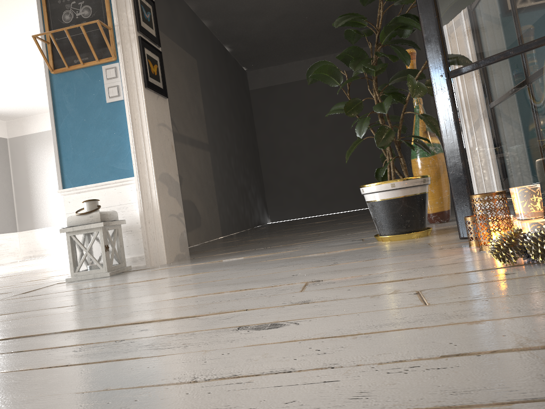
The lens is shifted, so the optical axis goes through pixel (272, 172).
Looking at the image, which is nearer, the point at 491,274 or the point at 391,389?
the point at 391,389

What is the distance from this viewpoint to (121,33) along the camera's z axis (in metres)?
3.16

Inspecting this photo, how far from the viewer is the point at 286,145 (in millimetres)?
9068

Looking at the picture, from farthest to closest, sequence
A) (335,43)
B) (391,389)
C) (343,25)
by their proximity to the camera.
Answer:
(335,43) > (343,25) > (391,389)

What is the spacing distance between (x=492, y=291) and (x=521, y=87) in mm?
940

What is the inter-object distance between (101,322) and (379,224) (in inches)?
58.1

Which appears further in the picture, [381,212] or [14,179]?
[14,179]

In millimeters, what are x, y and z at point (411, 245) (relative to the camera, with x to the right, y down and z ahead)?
(594, 315, 2018)

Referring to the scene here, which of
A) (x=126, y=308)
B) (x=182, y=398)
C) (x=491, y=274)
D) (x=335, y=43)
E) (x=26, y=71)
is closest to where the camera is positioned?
(x=182, y=398)

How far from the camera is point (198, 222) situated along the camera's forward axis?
16.7ft

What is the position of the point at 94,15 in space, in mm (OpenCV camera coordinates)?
(-1226, -1078, 3243)

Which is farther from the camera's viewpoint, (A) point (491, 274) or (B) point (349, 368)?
(A) point (491, 274)

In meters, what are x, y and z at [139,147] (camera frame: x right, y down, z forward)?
(-0.88, -0.17, 3.11)

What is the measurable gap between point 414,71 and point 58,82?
2378mm

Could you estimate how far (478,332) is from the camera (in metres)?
0.75

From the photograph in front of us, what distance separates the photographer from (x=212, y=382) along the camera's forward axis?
71 centimetres

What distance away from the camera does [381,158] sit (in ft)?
8.68

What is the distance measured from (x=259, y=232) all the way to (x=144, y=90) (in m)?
2.72

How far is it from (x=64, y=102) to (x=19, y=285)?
128 centimetres

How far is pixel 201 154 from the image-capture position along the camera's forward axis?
5590mm

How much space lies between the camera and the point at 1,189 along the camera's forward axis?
972 cm

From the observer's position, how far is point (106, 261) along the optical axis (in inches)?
110

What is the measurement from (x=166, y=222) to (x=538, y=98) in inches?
90.5
